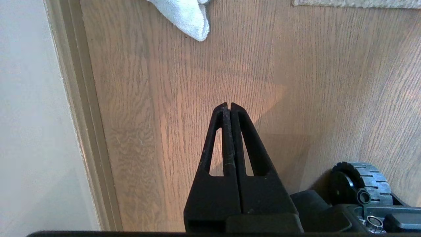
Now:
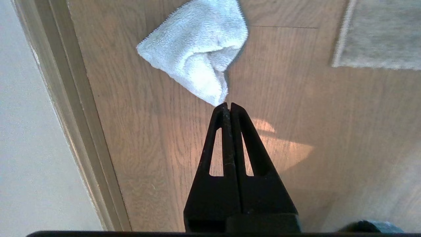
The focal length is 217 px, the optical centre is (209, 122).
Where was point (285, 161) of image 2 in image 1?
[263, 104]
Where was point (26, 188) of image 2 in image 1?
[23, 93]
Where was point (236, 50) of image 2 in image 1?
out of view
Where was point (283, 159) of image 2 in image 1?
[260, 101]
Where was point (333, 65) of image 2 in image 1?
[294, 3]
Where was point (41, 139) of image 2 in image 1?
[39, 55]
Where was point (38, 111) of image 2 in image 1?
[39, 28]
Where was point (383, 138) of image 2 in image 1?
[342, 74]
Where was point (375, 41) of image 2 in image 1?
out of view
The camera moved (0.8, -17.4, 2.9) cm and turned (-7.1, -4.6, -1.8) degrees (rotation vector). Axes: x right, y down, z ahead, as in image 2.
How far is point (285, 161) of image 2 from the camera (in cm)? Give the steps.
Match in image 1: (263, 104)
Lens distortion: small
With the camera's turn undone = (263, 104) rotated by (7.1, 4.6, 1.8) degrees = (284, 78)
Parallax in y = 78 - 161 = -83 px
Pixels from centre = 78 - 122 = -44 px
Depth = (focal length * move down - pixels from centre * move ahead) / parallax = (217 * (-17.4) - (-44) * 2.9) / (-83) = (-3775.8 - (-127.6)) / (-83) = -3648.2 / (-83) = 44.0 cm
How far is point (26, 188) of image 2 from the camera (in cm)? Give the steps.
Match in image 1: (23, 93)
Lens distortion: small
With the camera's turn undone = (23, 93) rotated by (7.1, 4.6, 1.8) degrees = (49, 62)
Parallax in y = 62 - 188 = -126 px
Pixels from centre = 62 - 122 = -60 px
Depth = (focal length * move down - pixels from centre * move ahead) / parallax = (217 * (-17.4) - (-60) * 2.9) / (-126) = (-3775.8 - (-174)) / (-126) = -3601.8 / (-126) = 28.6 cm
